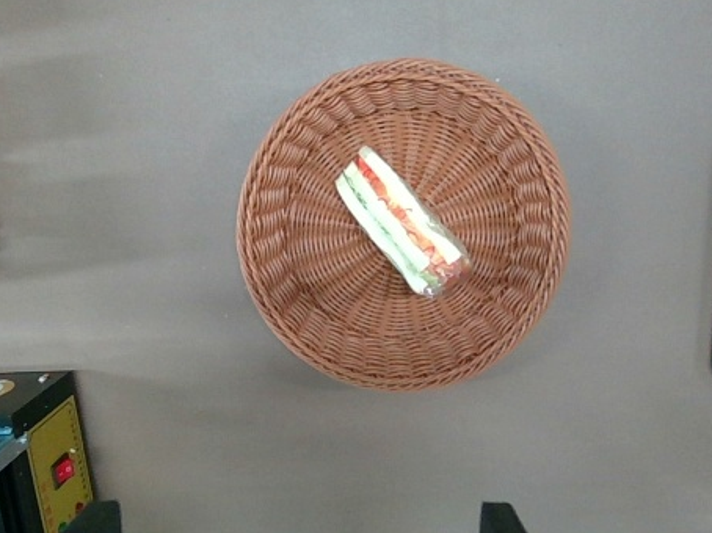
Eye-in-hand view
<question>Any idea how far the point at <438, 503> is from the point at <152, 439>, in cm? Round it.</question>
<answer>32</answer>
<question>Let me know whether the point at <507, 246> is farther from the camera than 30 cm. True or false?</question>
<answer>true</answer>
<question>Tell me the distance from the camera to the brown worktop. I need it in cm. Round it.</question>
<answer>not in the image</answer>
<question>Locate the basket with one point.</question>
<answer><300, 293></answer>
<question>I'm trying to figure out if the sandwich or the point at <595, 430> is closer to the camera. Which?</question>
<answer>sandwich</answer>
